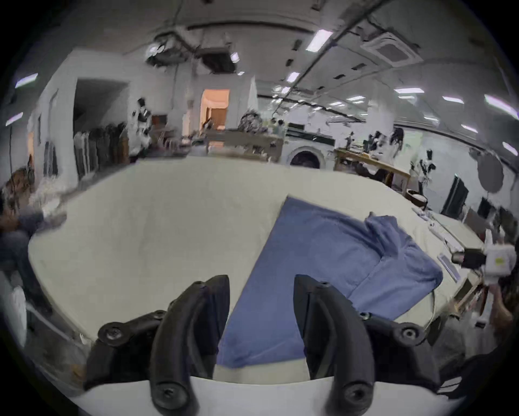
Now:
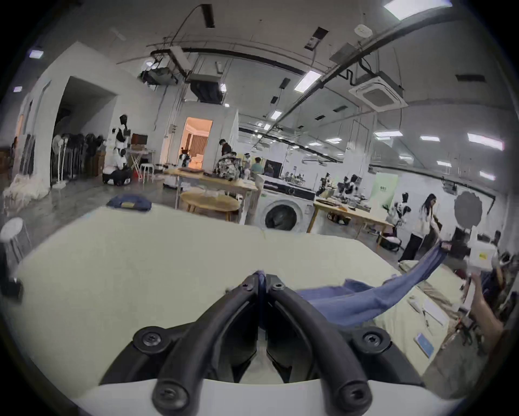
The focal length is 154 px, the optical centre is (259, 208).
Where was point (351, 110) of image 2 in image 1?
[369, 68]
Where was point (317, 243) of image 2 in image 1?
[340, 180]
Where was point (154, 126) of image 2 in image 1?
[171, 104]
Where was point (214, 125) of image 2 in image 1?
[232, 95]
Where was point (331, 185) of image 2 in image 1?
[356, 144]
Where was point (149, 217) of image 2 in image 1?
[186, 159]
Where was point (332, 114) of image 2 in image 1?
[350, 72]
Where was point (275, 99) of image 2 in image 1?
[290, 62]
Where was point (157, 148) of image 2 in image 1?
[178, 126]
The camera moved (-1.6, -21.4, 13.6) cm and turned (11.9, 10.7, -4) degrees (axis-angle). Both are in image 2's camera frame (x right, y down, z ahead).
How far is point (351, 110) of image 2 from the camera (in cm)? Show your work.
Same point in image 1: (369, 68)
Lens distortion: too large to triangulate
Depth ≈ 598.3 cm
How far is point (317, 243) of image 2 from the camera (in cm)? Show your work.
Same point in image 1: (340, 180)
Lens distortion: too large to triangulate
Depth ≈ 100.6 cm
